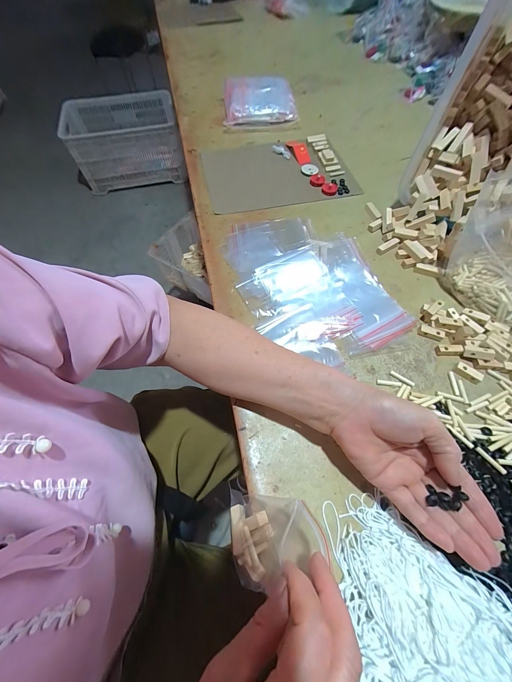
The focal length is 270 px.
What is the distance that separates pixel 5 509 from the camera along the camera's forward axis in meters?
0.167

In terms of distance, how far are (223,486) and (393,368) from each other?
802 millimetres

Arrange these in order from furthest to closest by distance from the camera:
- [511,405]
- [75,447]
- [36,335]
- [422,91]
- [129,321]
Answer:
1. [422,91]
2. [511,405]
3. [129,321]
4. [75,447]
5. [36,335]

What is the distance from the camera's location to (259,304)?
38.5 cm

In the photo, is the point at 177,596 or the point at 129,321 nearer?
the point at 129,321

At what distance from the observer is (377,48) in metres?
0.878

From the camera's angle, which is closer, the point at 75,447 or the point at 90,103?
the point at 75,447

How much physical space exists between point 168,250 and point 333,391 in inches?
39.80

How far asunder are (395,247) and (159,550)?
1.966ft

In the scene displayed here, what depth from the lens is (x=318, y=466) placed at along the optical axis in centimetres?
28.6

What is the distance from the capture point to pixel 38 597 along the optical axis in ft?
0.604

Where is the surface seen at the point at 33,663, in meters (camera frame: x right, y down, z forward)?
(-0.154, 0.223, 0.184)

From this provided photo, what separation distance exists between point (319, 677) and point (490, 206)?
1.771 ft

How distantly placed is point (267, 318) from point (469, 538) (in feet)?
0.957

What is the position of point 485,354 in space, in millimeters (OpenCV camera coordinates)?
(282, 16, 327)

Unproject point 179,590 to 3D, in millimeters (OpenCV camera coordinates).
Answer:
(-106, 346, 369)

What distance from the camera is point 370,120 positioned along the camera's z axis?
656mm

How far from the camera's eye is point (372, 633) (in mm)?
217

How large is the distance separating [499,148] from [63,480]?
69.0 cm

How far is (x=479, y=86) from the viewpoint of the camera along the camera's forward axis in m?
0.383

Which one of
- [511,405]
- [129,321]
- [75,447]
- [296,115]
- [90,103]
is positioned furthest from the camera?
[90,103]

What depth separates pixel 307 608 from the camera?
0.493 feet

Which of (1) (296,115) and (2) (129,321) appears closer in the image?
(2) (129,321)
